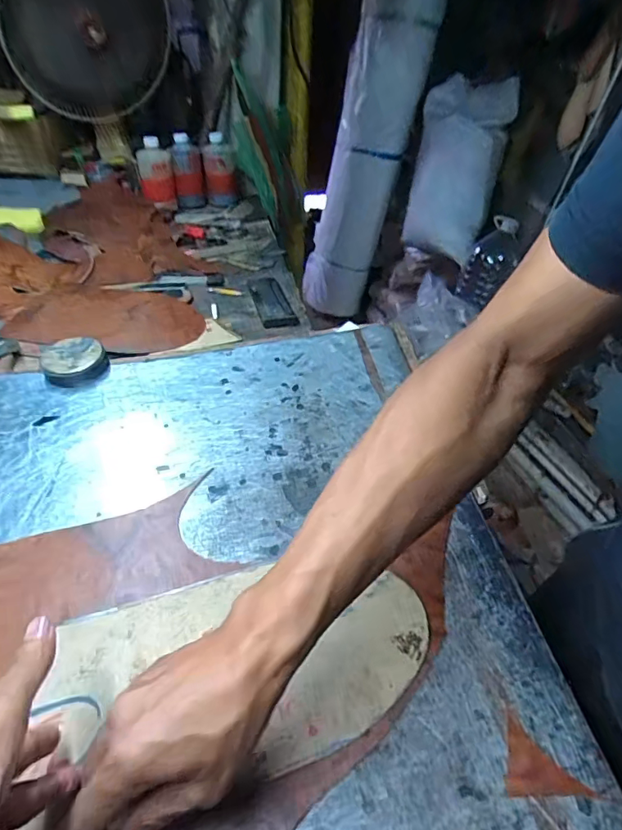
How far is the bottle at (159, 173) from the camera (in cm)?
112.7
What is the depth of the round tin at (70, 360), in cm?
64.3
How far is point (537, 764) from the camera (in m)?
0.330
